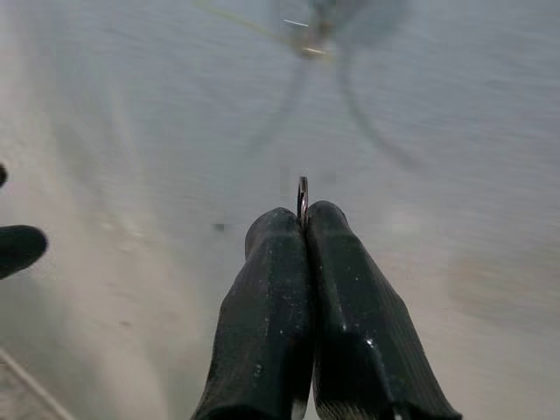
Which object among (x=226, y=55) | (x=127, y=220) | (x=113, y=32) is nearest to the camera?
(x=226, y=55)

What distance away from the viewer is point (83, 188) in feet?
1.062

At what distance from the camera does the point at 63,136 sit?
30.4cm

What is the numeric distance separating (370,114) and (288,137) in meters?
0.044

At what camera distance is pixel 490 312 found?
0.522 feet

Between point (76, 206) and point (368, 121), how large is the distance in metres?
0.309

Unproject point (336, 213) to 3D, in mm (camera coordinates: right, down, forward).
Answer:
(16, 2, 92)

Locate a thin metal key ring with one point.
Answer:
(302,199)

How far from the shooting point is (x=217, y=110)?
19.6 centimetres

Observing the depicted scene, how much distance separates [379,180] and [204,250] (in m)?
0.147

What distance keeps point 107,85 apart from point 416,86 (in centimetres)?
19.9

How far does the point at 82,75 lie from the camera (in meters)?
0.249

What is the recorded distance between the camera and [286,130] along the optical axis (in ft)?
0.580

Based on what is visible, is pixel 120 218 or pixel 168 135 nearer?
pixel 168 135

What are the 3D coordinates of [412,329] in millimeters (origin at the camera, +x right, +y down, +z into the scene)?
(25, 22, 62)

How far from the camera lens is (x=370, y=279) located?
0.212ft

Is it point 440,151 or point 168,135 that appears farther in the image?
point 168,135

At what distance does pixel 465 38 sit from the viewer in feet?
0.395
